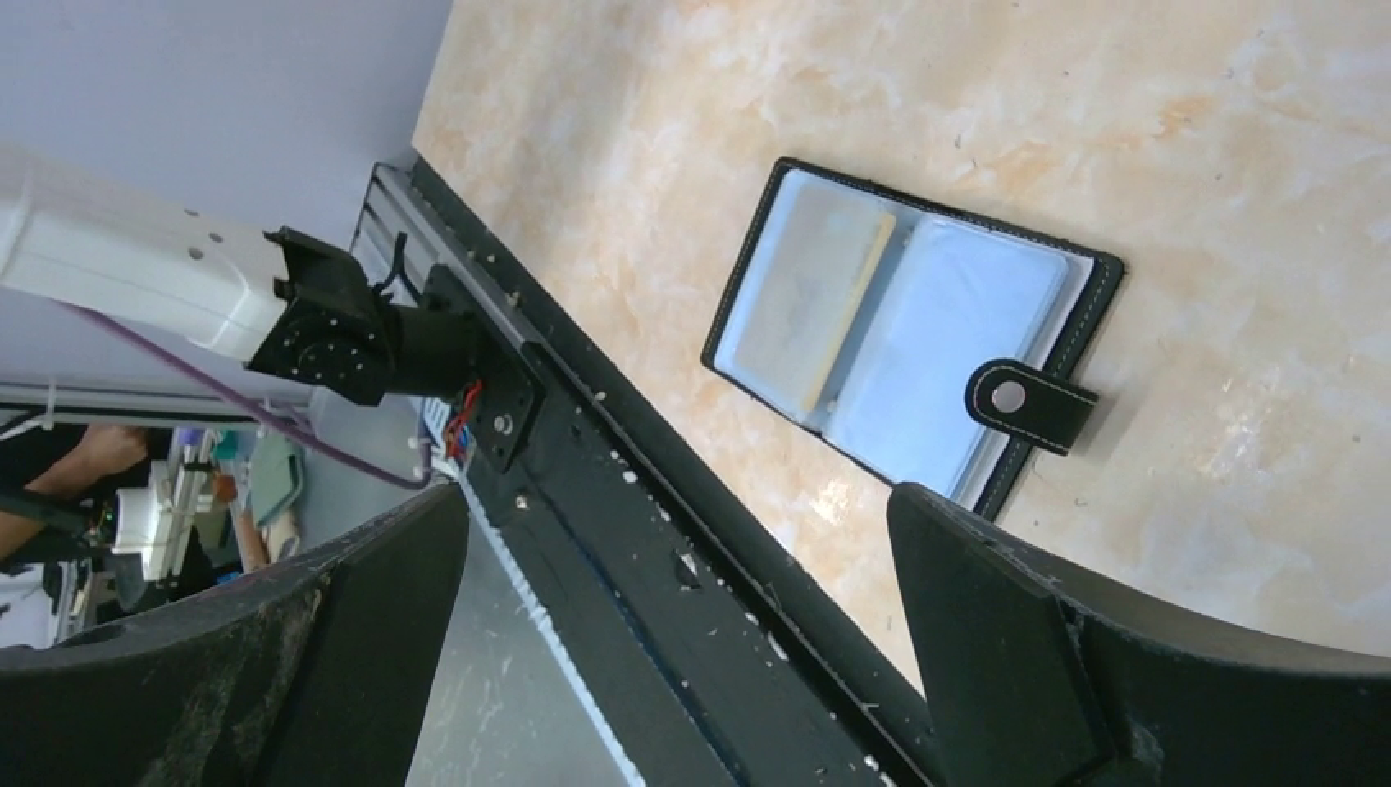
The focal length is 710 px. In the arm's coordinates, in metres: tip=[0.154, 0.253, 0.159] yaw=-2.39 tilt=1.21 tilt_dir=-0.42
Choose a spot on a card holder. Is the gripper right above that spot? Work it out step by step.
Card holder: at (952, 312)
Where the gripper would land: (976, 506)
Error right in the picture ≈ 0.000 m
Error up in the picture ≈ 0.069 m
Picture right, in the arm's axes = (cos(yaw), sin(yaw)) = (cos(-2.39), sin(-2.39)) = (-0.731, -0.683)
Picture up, in the arm's axes = (-sin(yaw), cos(yaw)) = (0.683, -0.731)
Move = error right · picture right + error up · picture up = 0.000 · (-0.731, -0.683) + 0.069 · (0.683, -0.731) = (0.047, -0.050) m
New position = tip + move = (0.154, 0.253) + (0.047, -0.050) = (0.201, 0.203) m
Length of the move = √(0.047² + (-0.050)²) = 0.069 m
Lined up (within 0.02 m)? 0.069 ≥ 0.02, so no
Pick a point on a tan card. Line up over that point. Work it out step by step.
Tan card: at (816, 295)
Where the gripper would land: (976, 506)
Error right in the picture ≈ -0.058 m
Error up in the picture ≈ 0.087 m
Picture right, in the arm's axes = (cos(yaw), sin(yaw)) = (cos(-2.39), sin(-2.39)) = (-0.731, -0.683)
Picture up, in the arm's axes = (-sin(yaw), cos(yaw)) = (0.683, -0.731)
Move = error right · picture right + error up · picture up = -0.058 · (-0.731, -0.683) + 0.087 · (0.683, -0.731) = (0.102, -0.024) m
New position = tip + move = (0.154, 0.253) + (0.102, -0.024) = (0.256, 0.229) m
Length of the move = √(0.102² + (-0.024)²) = 0.105 m
Lined up before the move (within 0.02 m)? 0.105 ≥ 0.02, so no
